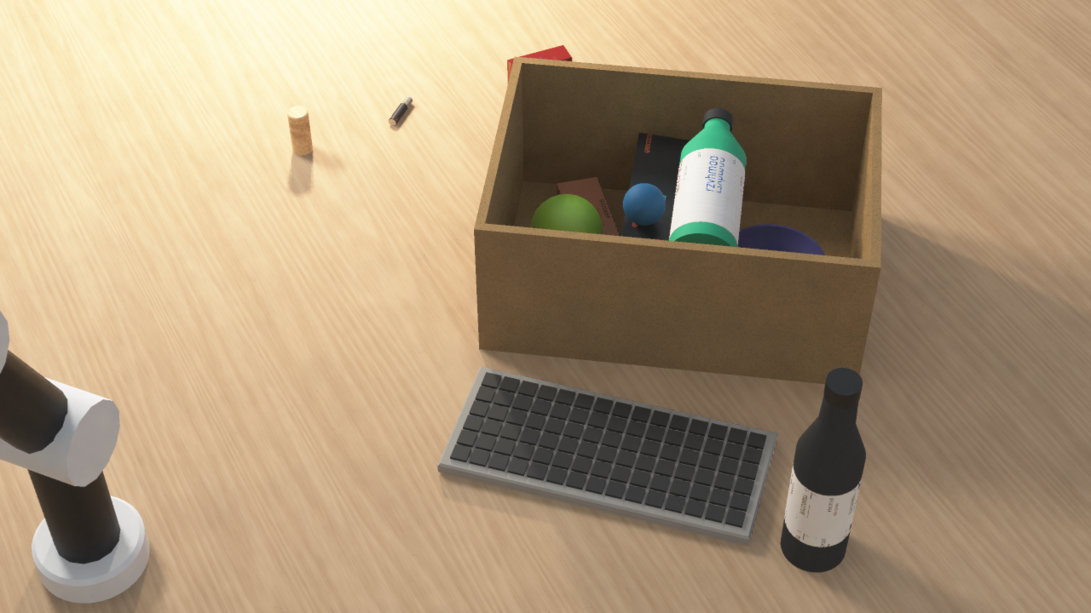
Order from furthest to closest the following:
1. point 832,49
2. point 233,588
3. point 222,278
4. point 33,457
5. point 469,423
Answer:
1. point 832,49
2. point 222,278
3. point 469,423
4. point 233,588
5. point 33,457

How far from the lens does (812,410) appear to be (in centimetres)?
170.6

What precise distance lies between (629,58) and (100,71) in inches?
24.78

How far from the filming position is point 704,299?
166.4 centimetres

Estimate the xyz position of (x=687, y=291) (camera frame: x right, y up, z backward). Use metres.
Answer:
(0.135, 0.014, -1.660)

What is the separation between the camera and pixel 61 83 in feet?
6.73

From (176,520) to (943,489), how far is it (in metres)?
0.72

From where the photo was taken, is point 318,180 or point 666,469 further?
point 318,180

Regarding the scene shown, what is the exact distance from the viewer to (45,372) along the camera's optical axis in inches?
68.55

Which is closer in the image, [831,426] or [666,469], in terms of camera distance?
[831,426]

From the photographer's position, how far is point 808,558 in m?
1.56

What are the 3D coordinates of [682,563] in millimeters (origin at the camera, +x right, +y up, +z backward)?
(125, -234, -1583)

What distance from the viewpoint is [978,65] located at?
6.790 feet

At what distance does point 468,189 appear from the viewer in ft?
6.31

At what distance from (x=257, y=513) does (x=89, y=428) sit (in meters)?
0.24

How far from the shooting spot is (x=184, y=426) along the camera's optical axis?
1693 mm

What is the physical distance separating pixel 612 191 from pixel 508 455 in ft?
1.29
